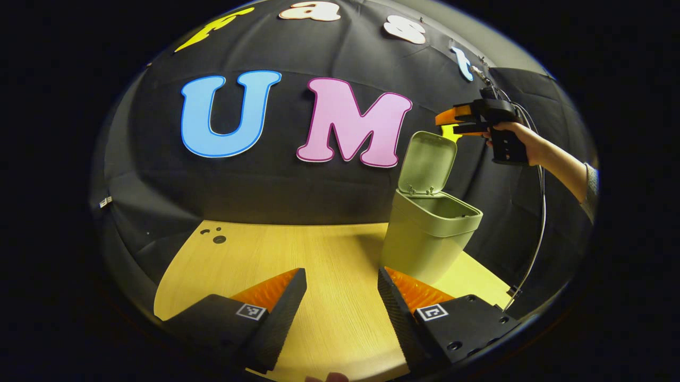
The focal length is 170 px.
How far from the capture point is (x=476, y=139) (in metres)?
0.683

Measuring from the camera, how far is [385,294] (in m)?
0.109

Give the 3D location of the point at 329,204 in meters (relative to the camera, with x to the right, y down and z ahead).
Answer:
(-0.040, 0.045, 0.614)

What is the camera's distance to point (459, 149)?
2.197 feet

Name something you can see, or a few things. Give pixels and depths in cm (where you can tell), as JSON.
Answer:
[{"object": "wooden table", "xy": [297, 254], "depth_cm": 50.1}, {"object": "pale green garbage bin", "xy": [425, 241], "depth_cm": 32.0}, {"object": "cable", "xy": [538, 245]}]

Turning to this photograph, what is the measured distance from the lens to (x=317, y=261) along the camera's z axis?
0.486 m

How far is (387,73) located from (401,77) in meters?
0.060

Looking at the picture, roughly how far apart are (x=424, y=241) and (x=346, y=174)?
0.349 m

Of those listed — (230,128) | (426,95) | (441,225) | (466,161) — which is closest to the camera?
(441,225)

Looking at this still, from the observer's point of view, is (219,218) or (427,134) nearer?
(427,134)

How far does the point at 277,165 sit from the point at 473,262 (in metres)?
0.855

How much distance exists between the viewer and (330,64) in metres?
0.367

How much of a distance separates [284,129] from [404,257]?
0.507 metres

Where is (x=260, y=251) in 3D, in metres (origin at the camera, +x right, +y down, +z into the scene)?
(-0.262, 0.214, 0.483)

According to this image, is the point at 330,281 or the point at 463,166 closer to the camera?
the point at 330,281

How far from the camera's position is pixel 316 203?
598 millimetres

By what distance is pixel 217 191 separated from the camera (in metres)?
0.469

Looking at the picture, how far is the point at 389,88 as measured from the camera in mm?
447
